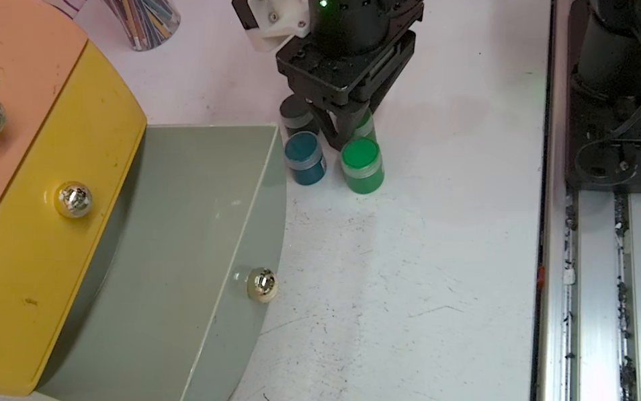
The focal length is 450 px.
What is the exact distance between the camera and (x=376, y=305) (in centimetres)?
33.9

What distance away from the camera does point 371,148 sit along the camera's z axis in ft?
1.258

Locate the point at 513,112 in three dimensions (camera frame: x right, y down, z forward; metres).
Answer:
(0.161, -0.069, 0.409)

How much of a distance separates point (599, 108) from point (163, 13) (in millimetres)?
517

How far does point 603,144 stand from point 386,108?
0.176 m

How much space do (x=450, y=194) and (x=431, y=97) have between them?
105 mm

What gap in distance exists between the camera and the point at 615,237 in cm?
33.0

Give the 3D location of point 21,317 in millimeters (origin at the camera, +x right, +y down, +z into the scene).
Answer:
(-180, 66, 250)

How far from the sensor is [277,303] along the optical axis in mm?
358

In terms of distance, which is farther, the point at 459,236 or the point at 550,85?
the point at 550,85

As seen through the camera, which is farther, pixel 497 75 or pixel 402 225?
pixel 497 75

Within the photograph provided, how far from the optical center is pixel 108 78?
327 mm

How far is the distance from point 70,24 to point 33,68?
4.8cm

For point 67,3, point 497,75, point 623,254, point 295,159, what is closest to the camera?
point 623,254

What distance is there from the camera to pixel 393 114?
1.446 ft

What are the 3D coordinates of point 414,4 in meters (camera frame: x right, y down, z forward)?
(0.066, -0.132, 0.345)

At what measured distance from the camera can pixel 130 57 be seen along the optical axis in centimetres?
62.4

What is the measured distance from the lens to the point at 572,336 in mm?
303

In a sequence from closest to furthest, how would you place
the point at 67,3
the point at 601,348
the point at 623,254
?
the point at 601,348 < the point at 623,254 < the point at 67,3

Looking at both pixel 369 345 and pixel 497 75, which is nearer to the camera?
pixel 369 345

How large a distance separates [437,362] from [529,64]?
10.68 inches

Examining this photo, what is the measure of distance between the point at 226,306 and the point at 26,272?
0.403 ft

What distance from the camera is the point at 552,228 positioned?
0.342 metres
